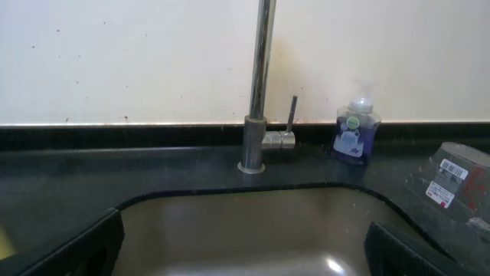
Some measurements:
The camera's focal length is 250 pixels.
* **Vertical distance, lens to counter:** 24.3 centimetres.
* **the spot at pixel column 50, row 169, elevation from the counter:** 0.0 centimetres.
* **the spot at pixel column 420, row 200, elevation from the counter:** 0.0 centimetres.
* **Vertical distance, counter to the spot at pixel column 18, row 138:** 2.6 centimetres.
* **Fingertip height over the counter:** 17.2 centimetres.
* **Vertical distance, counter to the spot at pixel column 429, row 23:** 25.6 centimetres.
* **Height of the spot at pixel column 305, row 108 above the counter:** 7.5 centimetres.
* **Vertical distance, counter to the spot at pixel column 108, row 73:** 14.0 centimetres.
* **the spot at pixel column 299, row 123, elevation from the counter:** 4.4 centimetres.
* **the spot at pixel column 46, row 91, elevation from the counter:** 10.8 centimetres.
